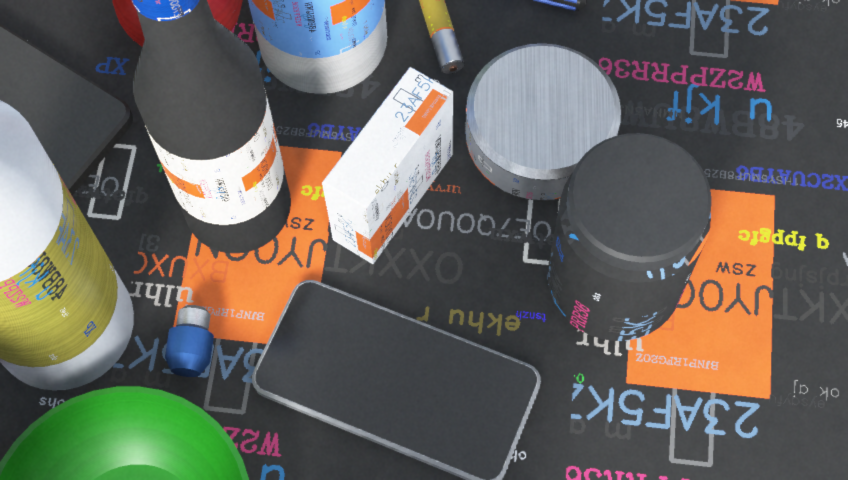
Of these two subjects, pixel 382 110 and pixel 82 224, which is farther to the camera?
pixel 382 110

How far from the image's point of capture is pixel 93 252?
0.659m

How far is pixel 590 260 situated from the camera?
65.4cm

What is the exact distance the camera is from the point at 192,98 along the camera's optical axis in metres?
0.614

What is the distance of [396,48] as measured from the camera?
2.653ft

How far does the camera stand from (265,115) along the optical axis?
2.175 ft

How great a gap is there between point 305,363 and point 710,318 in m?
0.219

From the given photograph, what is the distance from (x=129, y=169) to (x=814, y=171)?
387 millimetres

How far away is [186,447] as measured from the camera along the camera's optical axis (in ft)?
2.294

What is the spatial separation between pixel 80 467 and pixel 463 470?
19.6 centimetres

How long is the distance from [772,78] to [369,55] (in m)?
0.234

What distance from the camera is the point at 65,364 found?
69.7 cm

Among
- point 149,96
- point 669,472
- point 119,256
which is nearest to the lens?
point 149,96

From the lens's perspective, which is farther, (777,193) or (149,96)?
(777,193)

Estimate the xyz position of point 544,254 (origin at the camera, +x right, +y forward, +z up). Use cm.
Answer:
(6.6, 75.6, -0.8)

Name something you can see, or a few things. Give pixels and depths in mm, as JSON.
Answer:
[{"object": "plug", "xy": [190, 342], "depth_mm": 714}, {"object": "jar", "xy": [628, 236], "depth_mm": 639}]

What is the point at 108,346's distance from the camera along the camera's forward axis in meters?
0.714

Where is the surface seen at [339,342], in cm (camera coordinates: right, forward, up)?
(-4.5, 72.9, -5.4)
